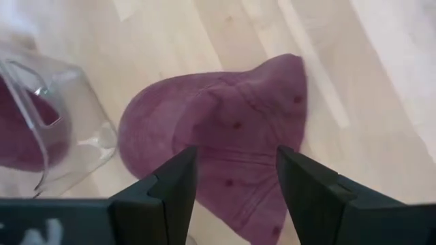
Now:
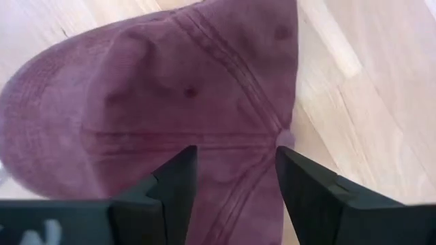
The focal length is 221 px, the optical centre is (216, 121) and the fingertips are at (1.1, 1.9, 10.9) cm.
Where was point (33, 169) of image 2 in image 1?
[137, 157]
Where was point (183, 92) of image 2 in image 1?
[233, 125]
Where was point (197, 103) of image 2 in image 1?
[240, 132]
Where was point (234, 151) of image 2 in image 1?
[258, 165]
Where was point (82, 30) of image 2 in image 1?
[172, 75]
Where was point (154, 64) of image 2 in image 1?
[221, 109]
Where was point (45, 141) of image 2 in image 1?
[148, 143]
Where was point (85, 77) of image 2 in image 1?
[177, 110]
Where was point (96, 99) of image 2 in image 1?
[185, 125]
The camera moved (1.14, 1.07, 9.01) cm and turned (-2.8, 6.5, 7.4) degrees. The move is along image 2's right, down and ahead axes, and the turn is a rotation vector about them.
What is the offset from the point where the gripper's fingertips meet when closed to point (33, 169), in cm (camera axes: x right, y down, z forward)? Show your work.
In image 1: (137, 157)
Lens distortion: small
Corrected for the turn = (137, 157) rotated by (2.8, -6.5, -7.4) degrees = (113, 159)
Shift in x = 113 − 33 = 80 px
Pixels from centre = 113 − 216 = -103 px
Depth = (focal length × move right − pixels from centre × move ahead) ÷ shift = (221 × 1.14 − (-103) × 9.01) ÷ 80 = (251.94 − (-928.03)) ÷ 80 = 1179.97 ÷ 80 = 14.7 cm
Right of the camera ≈ -12.4 cm
Down from the camera ≈ 3.3 cm
Offset = (right, down, depth) − fingertips = (-12.4, 3.3, 14.7) − (1.1, 1.9, 10.9) = (-13.5, 1.4, 3.8) cm
Would closing now pinch that exact spot? no
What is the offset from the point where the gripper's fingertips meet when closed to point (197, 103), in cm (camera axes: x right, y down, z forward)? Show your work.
In image 1: (240, 132)
Lens distortion: small
Corrected for the turn = (240, 132) rotated by (2.8, -6.5, -7.4) degrees = (215, 120)
Shift in x = 215 − 197 = 18 px
Pixels from centre = 215 − 216 = -1 px
Depth = (focal length × move right − pixels from centre × move ahead) ÷ shift = (221 × 1.14 − (-1) × 9.01) ÷ 18 = (251.94 − (-9.01)) ÷ 18 = 260.95 ÷ 18 = 14.5 cm
Right of the camera = (x − centre x) × depth ÷ focal length = (197 − 216) × 14.5 ÷ 221 = -1.2 cm
Down from the camera = (y − centre y) × depth ÷ focal length = (103 − 121) × 14.5 ÷ 221 = -1.2 cm
Offset = (right, down, depth) − fingertips = (-1.2, -1.2, 14.5) − (1.1, 1.9, 10.9) = (-2.3, -3.1, 3.6) cm
Would closing now pinch that exact spot? no
